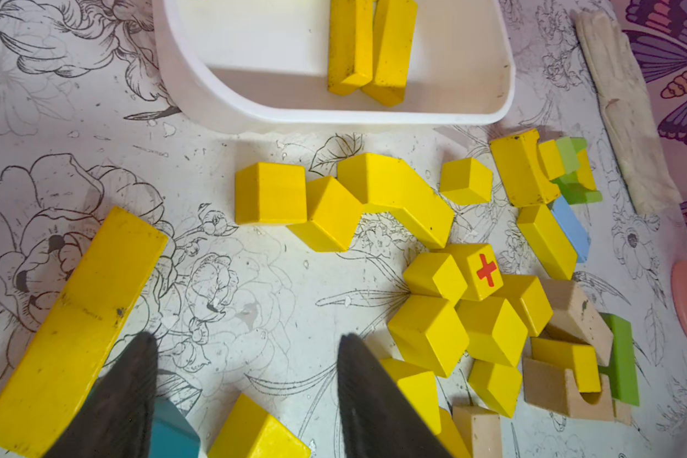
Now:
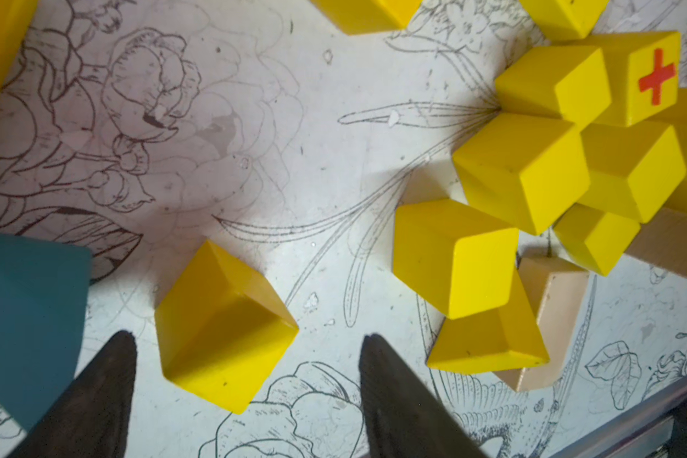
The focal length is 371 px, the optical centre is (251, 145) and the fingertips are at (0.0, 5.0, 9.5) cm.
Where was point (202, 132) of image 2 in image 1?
[239, 314]
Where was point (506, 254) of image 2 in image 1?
[429, 391]
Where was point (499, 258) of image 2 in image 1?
[426, 394]
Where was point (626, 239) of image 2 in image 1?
[515, 386]
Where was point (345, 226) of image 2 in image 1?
[328, 381]
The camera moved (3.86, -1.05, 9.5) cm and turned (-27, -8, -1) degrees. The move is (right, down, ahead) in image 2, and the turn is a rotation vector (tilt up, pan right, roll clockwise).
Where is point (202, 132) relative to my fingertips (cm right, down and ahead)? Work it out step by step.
Same point in image 1: (239, 314)
Lens distortion: small
With the camera's turn undone = (239, 314) rotated by (27, 8, 1) degrees = (289, 129)
Disparity in x = 289 − 202 = 87 px
Pixels from centre = 289 − 251 = 38 px
Depth = (focal length × move right − pixels from centre × move ahead) ÷ disparity = (371 × 3.86 − 38 × 9.5) ÷ 87 = (1432.06 − 361) ÷ 87 = 1071.06 ÷ 87 = 12.3 cm
Right of the camera = (x − centre x) × depth ÷ focal length = (202 − 251) × 12.3 ÷ 371 = -1.6 cm
Down from the camera = (y − centre y) × depth ÷ focal length = (132 − 145) × 12.3 ÷ 371 = -0.4 cm
Offset = (right, down, depth) − fingertips = (-1.6, -0.4, 12.3) − (0.0, 5.0, 9.5) = (-1.6, -5.4, 2.8) cm
Is that point where the fingertips would close? no
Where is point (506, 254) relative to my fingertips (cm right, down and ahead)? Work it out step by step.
Same point in image 1: (429, 391)
Lens distortion: small, but non-square pixels can throw off triangulation
Depth ≈ 13.3 cm
Right of the camera ≈ 9.2 cm
Down from the camera ≈ 3.7 cm
Offset = (right, down, depth) − fingertips = (9.2, 3.7, 13.3) − (0.0, 5.0, 9.5) = (9.2, -1.3, 3.8) cm
Is that point where the fingertips would close? no
